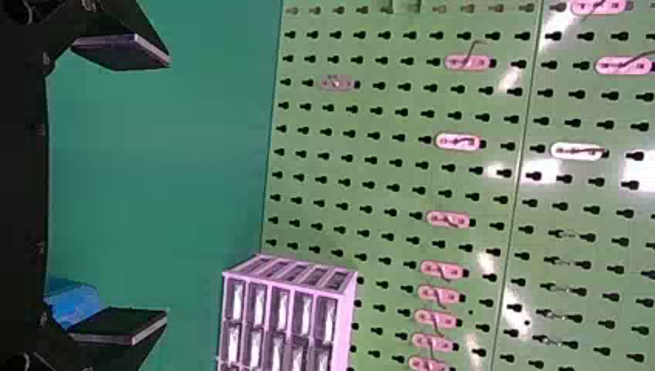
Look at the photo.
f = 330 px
Question: Looking from the camera, how much further away is pixel 258,110 than pixel 332,334?
A) 11.7 cm B) 8.3 cm C) 4.1 cm D) 5.8 cm
Answer: A

Question: Would pixel 62,292 be farther from the viewpoint than pixel 369,17?
A) Yes B) No
Answer: B

Question: What's nearer the camera in this picture, pixel 288,47 or pixel 618,122?
A) pixel 618,122 B) pixel 288,47
Answer: A

Question: i need the depth for pixel 459,279
A) 593.9 cm B) 64.3 cm C) 283.0 cm D) 134.9 cm
Answer: B

